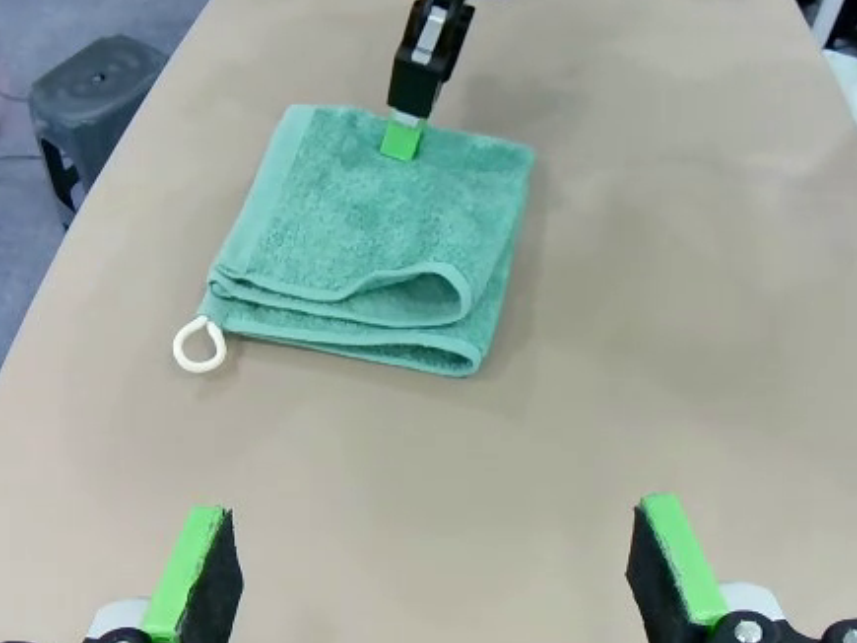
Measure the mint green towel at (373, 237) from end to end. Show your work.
True size ≈ 17.1 cm
Edge pixels: (243, 210), (509, 266)
Size in the image = sqrt((509 - 243)^2 + (266 - 210)^2) = 272 px
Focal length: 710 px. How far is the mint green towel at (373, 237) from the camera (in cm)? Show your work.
Depth = focal length * true size / size in the image = 710 * 17.1 / 272 = 44.6 cm
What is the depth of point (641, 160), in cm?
48.7
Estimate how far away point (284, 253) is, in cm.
42.0
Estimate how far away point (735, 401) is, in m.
0.379
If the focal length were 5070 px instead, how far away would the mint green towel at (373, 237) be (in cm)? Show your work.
Depth = focal length * true size / size in the image = 5070 * 17.1 / 272 = 318.7 cm
